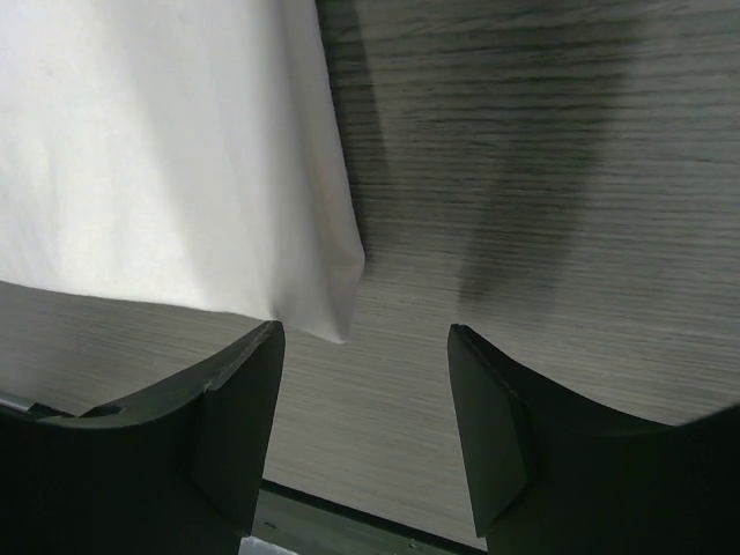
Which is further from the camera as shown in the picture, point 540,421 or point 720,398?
point 720,398

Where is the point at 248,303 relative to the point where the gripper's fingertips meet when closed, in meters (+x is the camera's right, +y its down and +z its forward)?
(-0.039, -0.009, 0.002)

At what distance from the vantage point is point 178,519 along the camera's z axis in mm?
73

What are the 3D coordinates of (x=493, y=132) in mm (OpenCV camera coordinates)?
(31, -37, 115)

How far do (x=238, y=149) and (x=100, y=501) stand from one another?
90 mm

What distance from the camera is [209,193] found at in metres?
0.134

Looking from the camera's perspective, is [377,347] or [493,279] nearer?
[493,279]

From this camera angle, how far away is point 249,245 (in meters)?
0.138

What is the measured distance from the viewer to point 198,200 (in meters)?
0.137

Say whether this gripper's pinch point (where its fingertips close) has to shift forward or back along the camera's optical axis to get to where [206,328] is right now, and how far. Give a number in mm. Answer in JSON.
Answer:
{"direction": "forward", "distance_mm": 74}

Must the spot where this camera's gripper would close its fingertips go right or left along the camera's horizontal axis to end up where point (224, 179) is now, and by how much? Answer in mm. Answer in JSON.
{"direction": "left", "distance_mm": 39}

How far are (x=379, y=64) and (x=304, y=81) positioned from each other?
2.0cm

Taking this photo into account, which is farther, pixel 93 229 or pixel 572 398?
pixel 93 229

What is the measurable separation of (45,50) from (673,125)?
16.6 cm

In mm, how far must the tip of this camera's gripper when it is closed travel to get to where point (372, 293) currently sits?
21

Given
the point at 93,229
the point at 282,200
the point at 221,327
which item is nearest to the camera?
the point at 282,200

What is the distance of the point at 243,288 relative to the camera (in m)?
0.149

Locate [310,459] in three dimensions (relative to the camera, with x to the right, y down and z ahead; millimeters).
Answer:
(-38, 112, 276)

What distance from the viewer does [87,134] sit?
0.460 ft

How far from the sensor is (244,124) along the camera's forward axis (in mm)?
116

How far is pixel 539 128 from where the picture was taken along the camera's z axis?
0.363ft

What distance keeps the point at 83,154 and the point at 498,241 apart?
0.441 ft

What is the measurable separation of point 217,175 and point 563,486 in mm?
114

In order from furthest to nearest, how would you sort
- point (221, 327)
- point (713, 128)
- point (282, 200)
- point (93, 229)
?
point (221, 327) → point (93, 229) → point (282, 200) → point (713, 128)

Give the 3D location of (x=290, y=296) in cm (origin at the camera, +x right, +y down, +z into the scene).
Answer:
(-2.5, 0.6, 14.2)

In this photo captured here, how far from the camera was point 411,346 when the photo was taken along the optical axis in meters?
0.178
